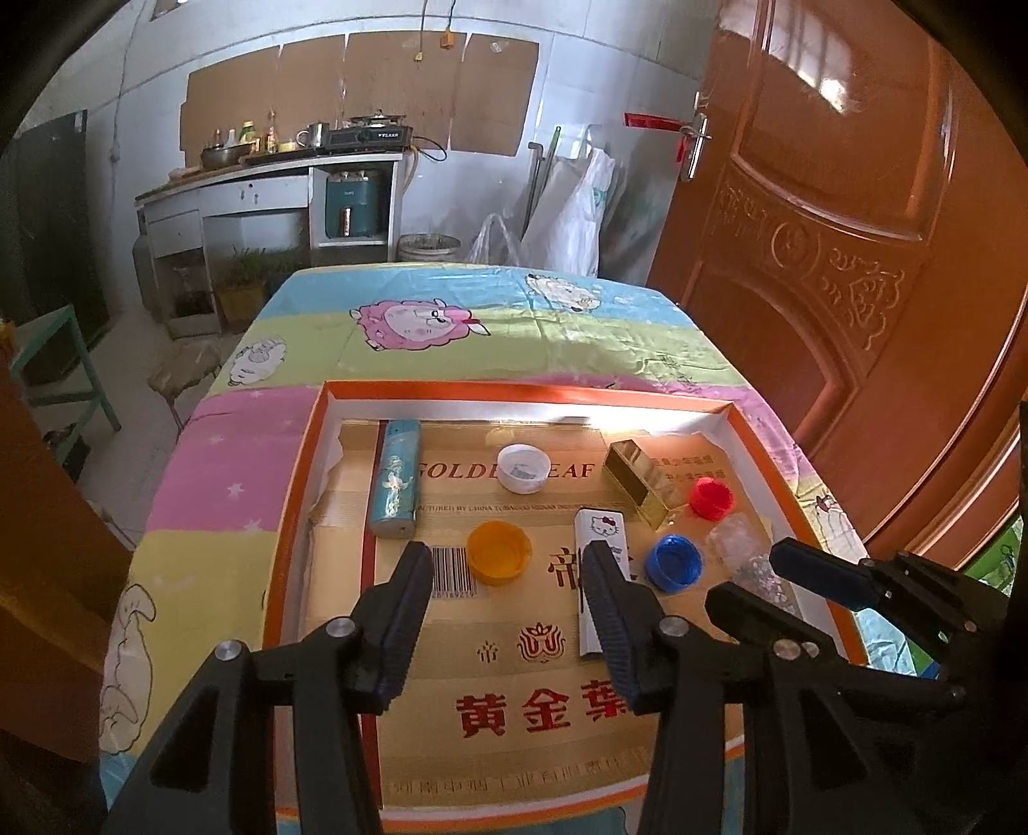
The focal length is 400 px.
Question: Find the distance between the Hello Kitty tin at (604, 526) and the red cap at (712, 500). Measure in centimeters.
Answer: 9.1 centimeters.

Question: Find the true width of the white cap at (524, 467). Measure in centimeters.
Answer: 3.0 centimeters.

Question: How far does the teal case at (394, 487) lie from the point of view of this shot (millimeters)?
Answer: 193 millimeters.

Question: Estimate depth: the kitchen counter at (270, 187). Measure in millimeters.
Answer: 1010 millimeters.

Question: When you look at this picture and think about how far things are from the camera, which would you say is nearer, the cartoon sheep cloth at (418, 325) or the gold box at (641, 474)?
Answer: The gold box.

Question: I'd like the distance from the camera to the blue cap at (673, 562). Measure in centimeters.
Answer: 19.3 centimeters.

